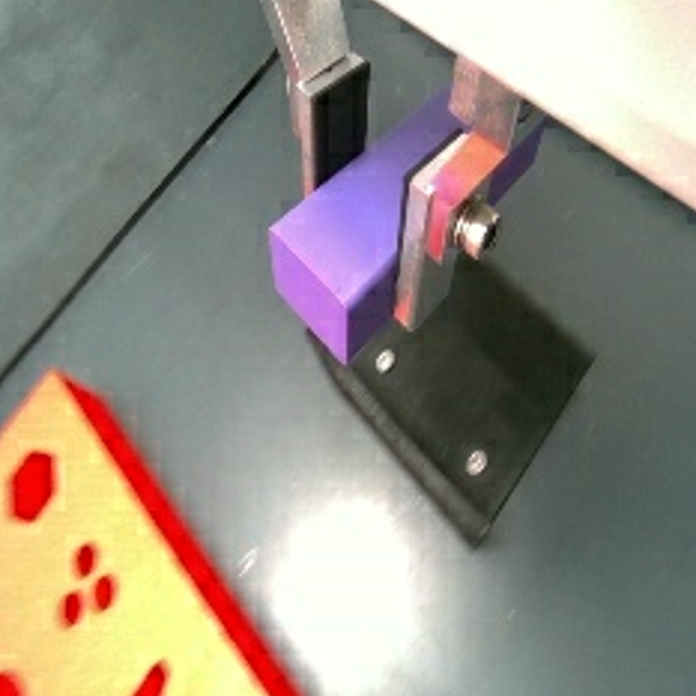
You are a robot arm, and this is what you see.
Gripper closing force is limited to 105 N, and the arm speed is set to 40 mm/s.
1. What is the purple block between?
The gripper's two fingers
2. Where along the depth axis is the point at (210,183), counting from the camera?
39.5 cm
3. Give me the depth of the point at (204,512).
31.7 cm
4. If you measured from the camera, would the point at (82,318) or the dark fixture at pixel (467,410) be closer?
The dark fixture at pixel (467,410)
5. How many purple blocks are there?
One
6. By how much does the camera's distance to the point at (291,509) exceed its distance to the point at (112,664)?
5.7 cm
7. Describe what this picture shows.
A metal gripper holds a purple rectangular block above a dark surface, near a black plate with screws and a yellow and red piece with cut-out shapes.
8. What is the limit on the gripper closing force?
105 N
